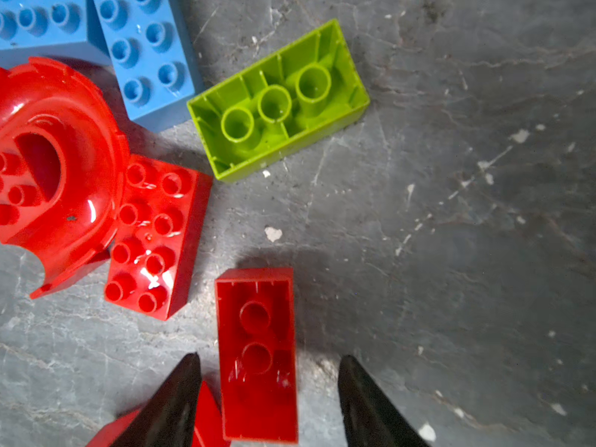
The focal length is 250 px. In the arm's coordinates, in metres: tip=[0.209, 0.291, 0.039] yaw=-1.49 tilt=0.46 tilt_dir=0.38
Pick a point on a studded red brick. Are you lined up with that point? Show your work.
Studded red brick: at (155, 238)
Where the gripper would land: (269, 358)
Gap right in the picture ≈ -0.050 m
Gap up in the picture ≈ 0.043 m
Picture right, in the arm's axes = (cos(yaw), sin(yaw)) = (cos(-1.49), sin(-1.49)) = (0.081, -0.997)
Picture up, in the arm's axes = (-sin(yaw), cos(yaw)) = (0.997, 0.081)
Move = gap right × picture right + gap up × picture up = -0.050 × (0.081, -0.997) + 0.043 × (0.997, 0.081) = (0.039, 0.053) m
Goal = tip + move = (0.209, 0.291) + (0.039, 0.053) = (0.248, 0.344) m
Length of the move = √(0.039² + 0.053²) = 0.066 m
Lined up (within 0.02 m)? 0.066 ≥ 0.02, so no
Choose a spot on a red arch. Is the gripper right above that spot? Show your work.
Red arch: at (42, 173)
Where the gripper would land: (269, 358)
Gap right in the picture ≈ -0.109 m
Gap up in the picture ≈ 0.072 m
Picture right, in the arm's axes = (cos(yaw), sin(yaw)) = (cos(-1.49), sin(-1.49)) = (0.081, -0.997)
Picture up, in the arm's axes = (-sin(yaw), cos(yaw)) = (0.997, 0.081)
Move = gap right × picture right + gap up × picture up = -0.109 × (0.081, -0.997) + 0.072 × (0.997, 0.081) = (0.063, 0.115) m
Goal = tip + move = (0.209, 0.291) + (0.063, 0.115) = (0.272, 0.406) m
Length of the move = √(0.063² + 0.115²) = 0.131 m
Lined up (within 0.02 m)? 0.131 ≥ 0.02, so no
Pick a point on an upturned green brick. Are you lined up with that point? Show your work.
Upturned green brick: at (278, 103)
Where the gripper would land: (269, 358)
Gap right in the picture ≈ 0.004 m
Gap up in the picture ≈ 0.095 m
Picture right, in the arm's axes = (cos(yaw), sin(yaw)) = (cos(-1.49), sin(-1.49)) = (0.081, -0.997)
Picture up, in the arm's axes = (-sin(yaw), cos(yaw)) = (0.997, 0.081)
Move = gap right × picture right + gap up × picture up = 0.004 × (0.081, -0.997) + 0.095 × (0.997, 0.081) = (0.095, 0.004) m
Goal = tip + move = (0.209, 0.291) + (0.095, 0.004) = (0.304, 0.295) m
Length of the move = √(0.095² + 0.004²) = 0.095 m
Lined up (within 0.02 m)? 0.095 ≥ 0.02, so no
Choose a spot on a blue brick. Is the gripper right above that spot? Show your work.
Blue brick: at (148, 49)
Where the gripper would land: (269, 358)
Gap right in the picture ≈ -0.051 m
Gap up in the picture ≈ 0.117 m
Picture right, in the arm's axes = (cos(yaw), sin(yaw)) = (cos(-1.49), sin(-1.49)) = (0.081, -0.997)
Picture up, in the arm's axes = (-sin(yaw), cos(yaw)) = (0.997, 0.081)
Move = gap right × picture right + gap up × picture up = -0.051 × (0.081, -0.997) + 0.117 × (0.997, 0.081) = (0.113, 0.060) m
Goal = tip + move = (0.209, 0.291) + (0.113, 0.060) = (0.322, 0.351) m
Length of the move = √(0.113² + 0.060²) = 0.128 m
Lined up (within 0.02 m)? 0.128 ≥ 0.02, so no
